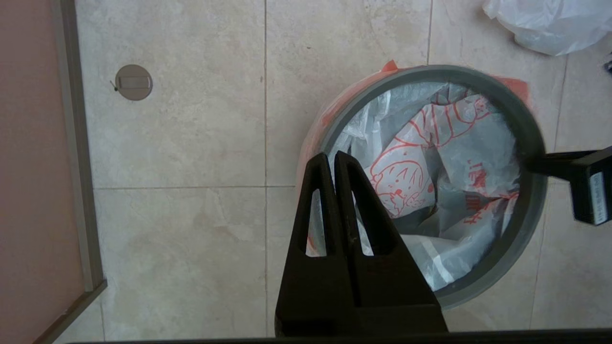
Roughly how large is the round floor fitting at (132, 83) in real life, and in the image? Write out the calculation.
Real size ≈ 6.0 cm
Edge pixels: (123, 96), (144, 68)
Size in the image = √((144 - 123)² + (96 - 68)²) = 35 px
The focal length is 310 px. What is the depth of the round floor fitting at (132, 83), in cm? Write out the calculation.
Depth = focal length · real size / size in the image = 310 · 6.0 / 35 = 53.1 cm
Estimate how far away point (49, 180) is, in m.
0.449
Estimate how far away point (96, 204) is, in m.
0.556
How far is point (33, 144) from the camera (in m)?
0.417
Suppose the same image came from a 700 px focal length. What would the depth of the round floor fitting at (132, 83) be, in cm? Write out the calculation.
Depth = focal length · real size / size in the image = 700 · 6.0 / 35 = 120.0 cm
